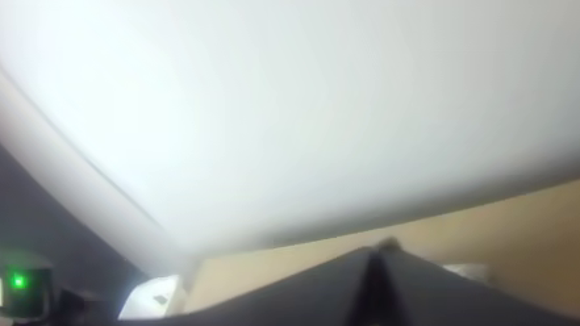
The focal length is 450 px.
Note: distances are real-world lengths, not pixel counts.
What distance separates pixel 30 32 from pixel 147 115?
389mm

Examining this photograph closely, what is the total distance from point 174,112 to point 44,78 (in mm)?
467

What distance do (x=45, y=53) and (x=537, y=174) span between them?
1.07 metres

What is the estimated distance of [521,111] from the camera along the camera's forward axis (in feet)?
1.80

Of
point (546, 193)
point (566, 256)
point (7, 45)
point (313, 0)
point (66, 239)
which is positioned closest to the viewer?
point (566, 256)

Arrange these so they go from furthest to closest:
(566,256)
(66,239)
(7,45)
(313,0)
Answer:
(66,239) > (7,45) > (313,0) > (566,256)

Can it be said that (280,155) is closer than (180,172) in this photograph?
Yes

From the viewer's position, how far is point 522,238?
46.8 cm

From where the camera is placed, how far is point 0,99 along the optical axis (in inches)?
51.07

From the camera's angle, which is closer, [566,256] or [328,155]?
[566,256]

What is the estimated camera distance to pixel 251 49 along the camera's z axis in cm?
67.6

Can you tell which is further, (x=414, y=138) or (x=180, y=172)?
(x=180, y=172)

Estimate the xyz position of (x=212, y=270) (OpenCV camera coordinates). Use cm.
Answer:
(-17.4, 23.2, 96.2)

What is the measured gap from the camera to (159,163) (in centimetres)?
106.4

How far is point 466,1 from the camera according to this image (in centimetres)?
47.6

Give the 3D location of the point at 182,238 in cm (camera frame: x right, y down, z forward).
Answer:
(-33.4, 22.9, 134.4)

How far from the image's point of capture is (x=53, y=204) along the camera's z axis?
1.71m

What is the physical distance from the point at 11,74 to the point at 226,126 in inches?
31.32

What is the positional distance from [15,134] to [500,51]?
1.60m

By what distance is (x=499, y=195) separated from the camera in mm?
677

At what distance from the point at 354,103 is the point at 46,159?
1247mm

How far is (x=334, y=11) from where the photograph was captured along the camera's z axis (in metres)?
0.56

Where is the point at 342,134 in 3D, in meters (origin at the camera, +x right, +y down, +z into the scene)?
(0.085, -0.046, 0.727)
